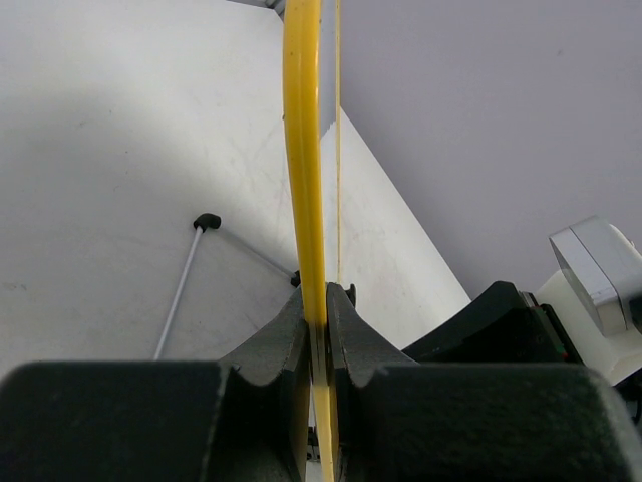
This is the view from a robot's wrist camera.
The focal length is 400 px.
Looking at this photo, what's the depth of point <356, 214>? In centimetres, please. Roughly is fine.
56 centimetres.

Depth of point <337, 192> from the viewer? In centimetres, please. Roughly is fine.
54 centimetres.

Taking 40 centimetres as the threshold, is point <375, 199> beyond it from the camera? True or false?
True.

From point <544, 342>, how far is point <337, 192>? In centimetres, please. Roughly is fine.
37 centimetres.

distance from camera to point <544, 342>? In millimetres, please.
201 millimetres.

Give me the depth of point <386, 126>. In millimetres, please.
757 millimetres.

